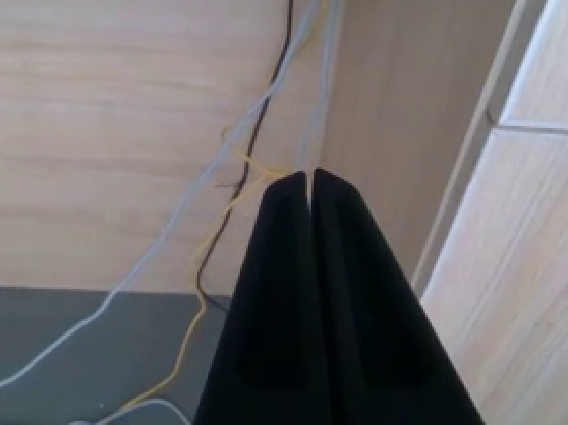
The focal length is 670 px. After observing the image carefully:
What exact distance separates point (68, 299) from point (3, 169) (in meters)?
0.28

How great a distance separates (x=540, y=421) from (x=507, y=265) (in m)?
0.23

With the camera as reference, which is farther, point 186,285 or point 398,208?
point 186,285

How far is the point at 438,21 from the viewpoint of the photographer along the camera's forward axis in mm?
448

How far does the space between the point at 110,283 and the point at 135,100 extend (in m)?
0.41

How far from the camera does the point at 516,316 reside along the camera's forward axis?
49.0 centimetres

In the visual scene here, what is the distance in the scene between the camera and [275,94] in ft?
2.86

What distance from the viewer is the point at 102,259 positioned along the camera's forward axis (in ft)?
3.70

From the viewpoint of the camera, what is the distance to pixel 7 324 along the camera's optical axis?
3.693 ft

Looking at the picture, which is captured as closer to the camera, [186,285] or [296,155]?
[296,155]

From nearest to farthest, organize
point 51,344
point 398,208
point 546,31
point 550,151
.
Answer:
point 546,31 → point 550,151 → point 398,208 → point 51,344

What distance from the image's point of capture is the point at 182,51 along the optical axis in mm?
841

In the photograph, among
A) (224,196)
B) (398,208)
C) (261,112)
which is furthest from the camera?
(224,196)

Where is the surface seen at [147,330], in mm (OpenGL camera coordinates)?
(-232, -203, -1145)

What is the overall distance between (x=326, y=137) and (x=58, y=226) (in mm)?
474

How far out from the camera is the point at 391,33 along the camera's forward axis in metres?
0.56

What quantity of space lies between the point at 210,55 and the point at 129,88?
0.12 meters

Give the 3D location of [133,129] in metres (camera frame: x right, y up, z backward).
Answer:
(-0.207, 0.114, -0.928)

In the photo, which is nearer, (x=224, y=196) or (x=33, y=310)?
(x=224, y=196)

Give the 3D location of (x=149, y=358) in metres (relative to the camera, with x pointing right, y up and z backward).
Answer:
(-0.222, -0.244, -1.113)

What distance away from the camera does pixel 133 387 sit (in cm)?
108.0

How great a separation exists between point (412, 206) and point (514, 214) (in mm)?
89

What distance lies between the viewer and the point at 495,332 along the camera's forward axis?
504 millimetres
